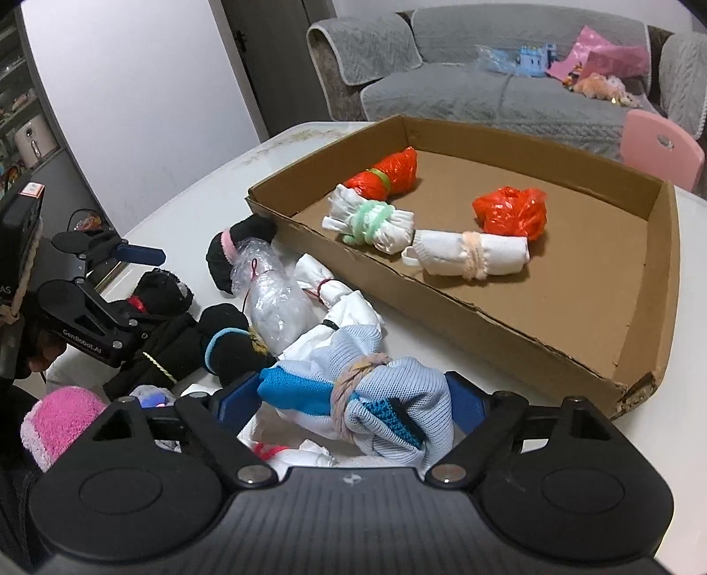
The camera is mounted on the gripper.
If I'm looking through this camera, how far away is the point at (132,63) in centimetres? -> 87.0
depth of the point at (383,136)
In centimetres, please. -> 35.4
Quick one: depth of the point at (557,220) in centimetres? -> 22.5
From the camera, how far is the point at (389,79) in centimetres? -> 116.9
depth from camera for the point at (120,480)
In centimetres, please. -> 4.4
